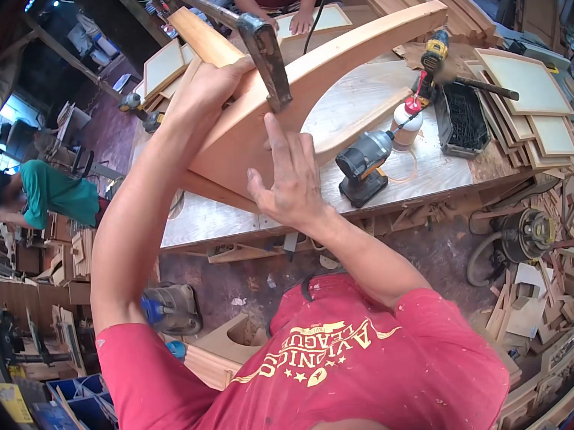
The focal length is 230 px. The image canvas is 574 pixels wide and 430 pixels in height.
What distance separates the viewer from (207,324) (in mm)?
1560

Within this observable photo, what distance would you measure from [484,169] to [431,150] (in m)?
0.19

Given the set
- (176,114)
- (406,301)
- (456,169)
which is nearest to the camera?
(176,114)

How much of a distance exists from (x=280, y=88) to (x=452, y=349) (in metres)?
0.33

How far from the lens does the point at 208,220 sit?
67.2 centimetres

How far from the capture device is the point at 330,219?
33.0 cm

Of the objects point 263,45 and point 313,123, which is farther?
point 313,123

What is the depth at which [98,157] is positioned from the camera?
2441mm

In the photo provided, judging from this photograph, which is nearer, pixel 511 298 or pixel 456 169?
pixel 456 169

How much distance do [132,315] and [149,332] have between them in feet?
0.09

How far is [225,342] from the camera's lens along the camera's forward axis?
104.4 centimetres

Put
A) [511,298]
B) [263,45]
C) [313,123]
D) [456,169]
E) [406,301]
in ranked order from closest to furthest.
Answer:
[263,45]
[406,301]
[456,169]
[313,123]
[511,298]

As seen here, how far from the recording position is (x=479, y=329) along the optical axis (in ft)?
3.09

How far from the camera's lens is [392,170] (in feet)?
1.82

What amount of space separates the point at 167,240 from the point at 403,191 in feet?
2.39

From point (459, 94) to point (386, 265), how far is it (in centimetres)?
54.0

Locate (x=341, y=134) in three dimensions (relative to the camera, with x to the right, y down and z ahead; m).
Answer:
(0.136, -0.202, 0.553)

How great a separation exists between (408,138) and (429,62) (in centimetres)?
20.7

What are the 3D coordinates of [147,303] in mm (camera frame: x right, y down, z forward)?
(-843, 536, 1146)

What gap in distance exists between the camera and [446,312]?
25.0 cm

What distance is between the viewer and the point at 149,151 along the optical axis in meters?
0.20

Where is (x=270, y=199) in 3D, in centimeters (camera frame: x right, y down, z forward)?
(-2.2, -2.0, 30.7)
